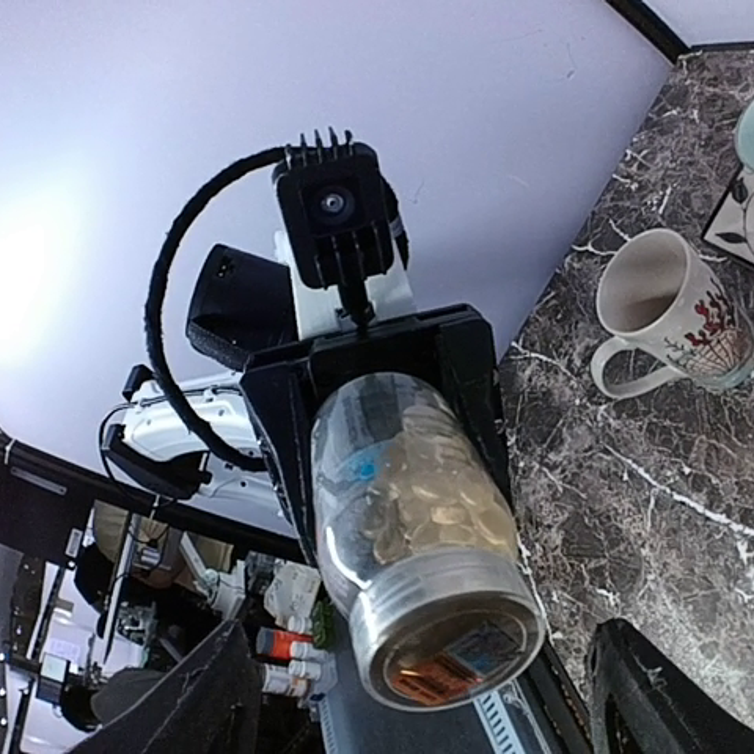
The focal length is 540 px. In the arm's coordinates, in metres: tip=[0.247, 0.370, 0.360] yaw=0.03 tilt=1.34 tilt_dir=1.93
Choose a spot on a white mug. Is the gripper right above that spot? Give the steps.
White mug: at (679, 318)
Spot straight below the gripper: (442, 653)
Offset right in the image ≈ -0.003 m
Offset up in the image ≈ 0.241 m
Image right, in the arm's axes = (cos(yaw), sin(yaw)) = (cos(0.03), sin(0.03)) = (1.000, 0.030)
Image up, in the arm's axes = (-sin(yaw), cos(yaw)) = (-0.030, 1.000)
Move = offset right × image right + offset up × image up = -0.003 × (1.000, 0.030) + 0.241 × (-0.030, 1.000) = (-0.010, 0.241) m
Goal = tip + move = (0.247, 0.370) + (-0.010, 0.241) = (0.237, 0.611) m
Length of the move = √((-0.010)² + 0.241²) = 0.241 m
Lined up (within 0.02 m)? 0.241 ≥ 0.02, so no
